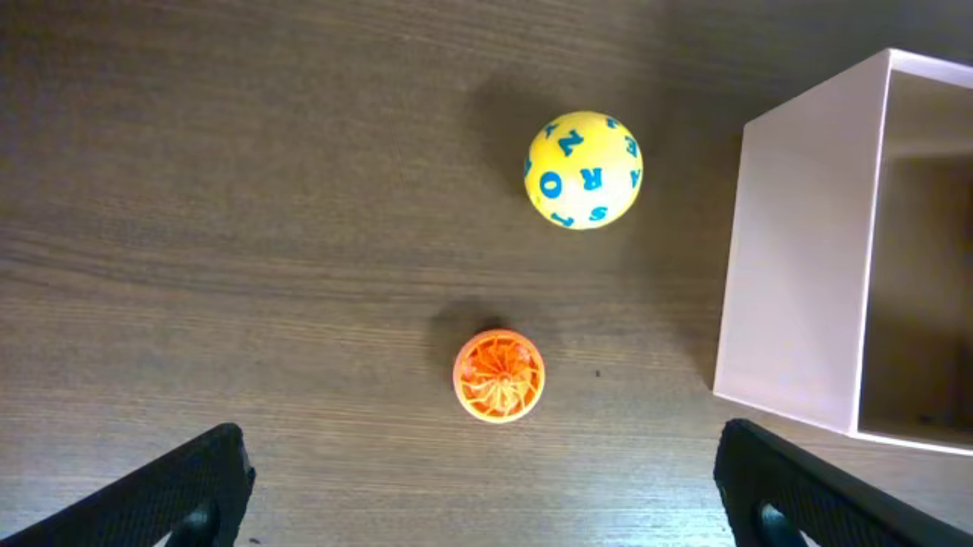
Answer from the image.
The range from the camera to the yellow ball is 25.3 cm.
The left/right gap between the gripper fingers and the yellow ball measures 4.9 cm right.
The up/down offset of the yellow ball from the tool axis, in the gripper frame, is 1.0 cm up.
